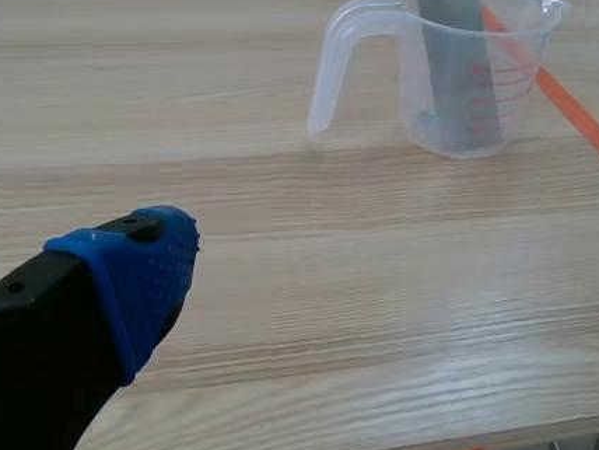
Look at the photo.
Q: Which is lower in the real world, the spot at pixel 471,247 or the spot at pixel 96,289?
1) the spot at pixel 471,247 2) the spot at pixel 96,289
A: 1) the spot at pixel 471,247
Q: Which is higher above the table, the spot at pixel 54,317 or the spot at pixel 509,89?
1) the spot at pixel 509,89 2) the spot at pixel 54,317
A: 2) the spot at pixel 54,317
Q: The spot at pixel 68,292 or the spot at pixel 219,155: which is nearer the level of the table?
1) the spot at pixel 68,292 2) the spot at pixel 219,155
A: 2) the spot at pixel 219,155
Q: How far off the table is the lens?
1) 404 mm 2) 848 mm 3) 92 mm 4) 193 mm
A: 4) 193 mm
